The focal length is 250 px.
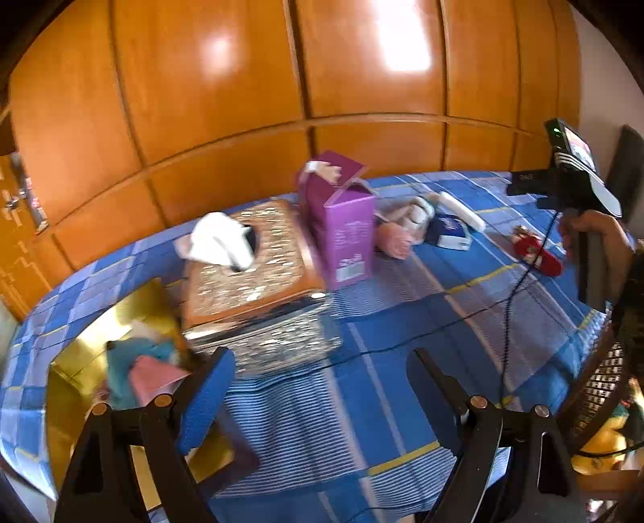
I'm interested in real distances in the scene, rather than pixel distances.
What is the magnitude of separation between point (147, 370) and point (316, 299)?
172 millimetres

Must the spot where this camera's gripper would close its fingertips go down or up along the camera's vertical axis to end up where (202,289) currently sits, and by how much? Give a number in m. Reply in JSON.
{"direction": "up", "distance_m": 0.028}

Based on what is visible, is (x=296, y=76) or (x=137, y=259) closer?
(x=296, y=76)

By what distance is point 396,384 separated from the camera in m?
0.205

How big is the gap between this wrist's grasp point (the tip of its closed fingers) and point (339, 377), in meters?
0.104

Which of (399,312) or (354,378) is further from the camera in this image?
(399,312)

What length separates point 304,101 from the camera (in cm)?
41.6

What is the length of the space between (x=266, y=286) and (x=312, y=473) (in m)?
0.157

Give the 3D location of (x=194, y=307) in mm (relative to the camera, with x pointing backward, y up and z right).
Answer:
(-175, -21, -99)

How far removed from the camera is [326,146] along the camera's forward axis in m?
0.500

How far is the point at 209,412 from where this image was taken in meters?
0.077

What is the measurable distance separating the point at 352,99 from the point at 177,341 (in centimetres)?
55.5

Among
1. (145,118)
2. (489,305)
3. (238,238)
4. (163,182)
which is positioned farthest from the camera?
(163,182)

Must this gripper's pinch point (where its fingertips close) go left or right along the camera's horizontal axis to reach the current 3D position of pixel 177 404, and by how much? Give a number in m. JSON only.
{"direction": "left", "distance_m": 0.048}

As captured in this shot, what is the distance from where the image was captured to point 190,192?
47.7cm

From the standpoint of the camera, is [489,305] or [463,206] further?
[463,206]

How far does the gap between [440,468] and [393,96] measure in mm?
665

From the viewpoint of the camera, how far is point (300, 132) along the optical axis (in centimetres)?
46.3

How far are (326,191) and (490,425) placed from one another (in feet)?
0.737

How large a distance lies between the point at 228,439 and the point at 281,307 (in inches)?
4.05

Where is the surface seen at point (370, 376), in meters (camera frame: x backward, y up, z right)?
(-0.214, -0.088, 0.046)

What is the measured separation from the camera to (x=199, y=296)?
0.594 ft

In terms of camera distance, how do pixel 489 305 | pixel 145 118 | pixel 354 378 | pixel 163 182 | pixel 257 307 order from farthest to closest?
pixel 163 182 → pixel 145 118 → pixel 489 305 → pixel 354 378 → pixel 257 307

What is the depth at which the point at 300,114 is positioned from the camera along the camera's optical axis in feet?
1.426

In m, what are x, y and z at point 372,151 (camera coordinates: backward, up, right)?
(-0.535, 0.314, 0.126)

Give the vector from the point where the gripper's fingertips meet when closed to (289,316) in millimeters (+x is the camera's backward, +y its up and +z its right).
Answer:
(-38, 10, -21)

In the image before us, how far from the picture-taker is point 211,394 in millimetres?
82
